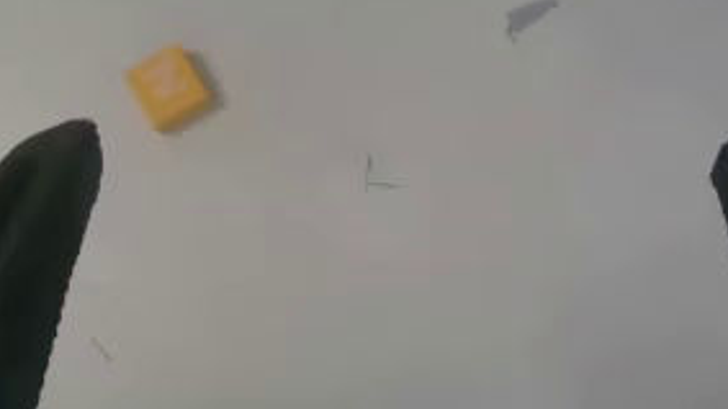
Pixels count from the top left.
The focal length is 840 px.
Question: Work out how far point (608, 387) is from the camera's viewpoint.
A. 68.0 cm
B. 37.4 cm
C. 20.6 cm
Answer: B

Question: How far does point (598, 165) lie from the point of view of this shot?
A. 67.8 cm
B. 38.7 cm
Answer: B

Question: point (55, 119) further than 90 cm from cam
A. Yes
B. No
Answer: B

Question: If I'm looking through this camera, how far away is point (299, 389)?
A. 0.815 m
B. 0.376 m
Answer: B

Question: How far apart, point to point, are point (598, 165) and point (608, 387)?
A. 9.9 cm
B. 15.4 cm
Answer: A

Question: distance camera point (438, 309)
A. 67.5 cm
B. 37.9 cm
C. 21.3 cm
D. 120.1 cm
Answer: B

